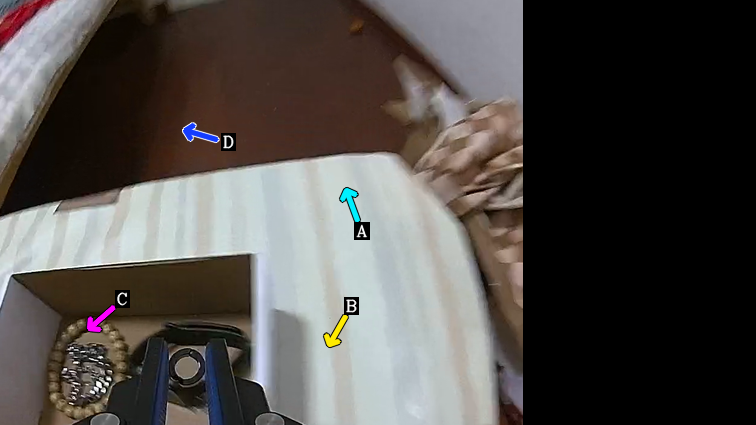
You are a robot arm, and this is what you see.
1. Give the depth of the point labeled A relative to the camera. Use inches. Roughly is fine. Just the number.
12
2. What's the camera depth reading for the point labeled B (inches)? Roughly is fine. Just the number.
9
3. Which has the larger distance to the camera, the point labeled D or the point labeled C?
point labeled D
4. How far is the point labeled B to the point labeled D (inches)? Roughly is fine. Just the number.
39
